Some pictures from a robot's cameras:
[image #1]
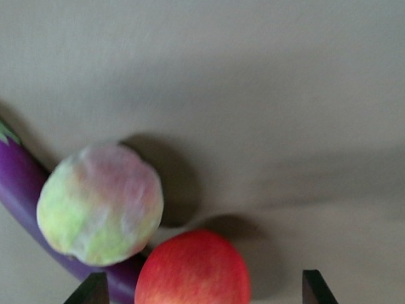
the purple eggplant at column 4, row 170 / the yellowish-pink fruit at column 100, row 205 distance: 10.1 centimeters
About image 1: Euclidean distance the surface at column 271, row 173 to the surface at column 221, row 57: 8.3 centimeters
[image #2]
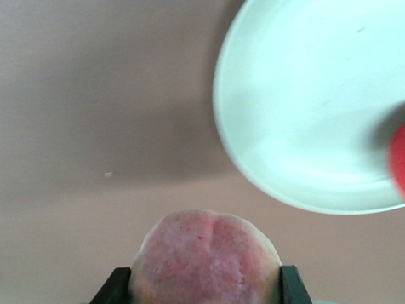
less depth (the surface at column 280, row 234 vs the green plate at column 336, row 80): the green plate at column 336, row 80
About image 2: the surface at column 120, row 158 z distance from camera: 31.9 centimeters
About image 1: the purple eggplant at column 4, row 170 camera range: 24.2 centimeters
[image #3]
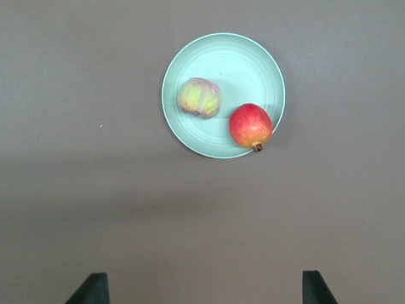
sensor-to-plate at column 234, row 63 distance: 61.3 centimeters
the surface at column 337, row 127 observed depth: 61.3 centimeters
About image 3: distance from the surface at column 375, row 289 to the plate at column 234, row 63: 54.8 centimeters
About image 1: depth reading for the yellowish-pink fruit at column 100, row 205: 18.7 centimeters
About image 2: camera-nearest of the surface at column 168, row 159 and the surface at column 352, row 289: the surface at column 168, row 159
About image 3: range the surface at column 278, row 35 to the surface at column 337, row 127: 20.5 centimeters
